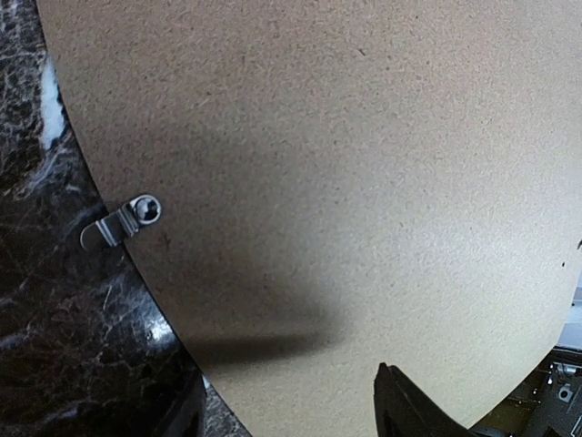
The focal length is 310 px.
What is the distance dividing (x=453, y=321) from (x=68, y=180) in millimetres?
172

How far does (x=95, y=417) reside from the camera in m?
0.07

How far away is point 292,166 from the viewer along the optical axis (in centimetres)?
9.1

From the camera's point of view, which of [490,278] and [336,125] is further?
[490,278]

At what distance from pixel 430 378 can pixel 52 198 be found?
186mm

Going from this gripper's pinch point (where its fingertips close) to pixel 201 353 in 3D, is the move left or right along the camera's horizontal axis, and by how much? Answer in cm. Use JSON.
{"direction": "left", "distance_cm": 2.9}

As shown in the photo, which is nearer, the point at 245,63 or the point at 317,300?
the point at 245,63

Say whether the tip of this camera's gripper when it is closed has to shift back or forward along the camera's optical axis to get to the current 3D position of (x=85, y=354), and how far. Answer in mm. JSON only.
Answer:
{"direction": "back", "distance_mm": 24}

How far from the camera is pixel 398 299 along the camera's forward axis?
120 mm

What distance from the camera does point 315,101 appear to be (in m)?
0.09

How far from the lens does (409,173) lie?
108 mm

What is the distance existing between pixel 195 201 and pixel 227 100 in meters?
0.03

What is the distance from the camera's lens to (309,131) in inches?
3.56

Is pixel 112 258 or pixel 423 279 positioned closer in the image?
pixel 112 258

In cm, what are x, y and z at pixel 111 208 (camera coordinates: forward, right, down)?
(7.3, -4.5, -0.3)

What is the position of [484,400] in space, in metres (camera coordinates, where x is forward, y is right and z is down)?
(0.197, 0.172, 0.154)

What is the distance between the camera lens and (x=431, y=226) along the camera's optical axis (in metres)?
0.12

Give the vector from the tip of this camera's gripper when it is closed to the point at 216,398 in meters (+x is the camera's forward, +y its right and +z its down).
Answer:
(0.007, -0.026, 0.011)

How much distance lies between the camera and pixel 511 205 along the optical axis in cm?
14.4

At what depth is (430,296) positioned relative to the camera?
0.417ft

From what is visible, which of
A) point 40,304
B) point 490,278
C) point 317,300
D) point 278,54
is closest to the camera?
point 40,304

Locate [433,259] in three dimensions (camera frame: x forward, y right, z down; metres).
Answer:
(0.123, 0.065, 0.017)

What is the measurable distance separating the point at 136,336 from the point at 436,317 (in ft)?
0.42

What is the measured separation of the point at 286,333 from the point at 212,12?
0.10 metres

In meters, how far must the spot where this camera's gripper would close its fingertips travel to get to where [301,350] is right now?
0.02

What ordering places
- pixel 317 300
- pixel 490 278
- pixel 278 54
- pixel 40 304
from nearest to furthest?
1. pixel 40 304
2. pixel 278 54
3. pixel 317 300
4. pixel 490 278

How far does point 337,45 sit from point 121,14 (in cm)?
6.5
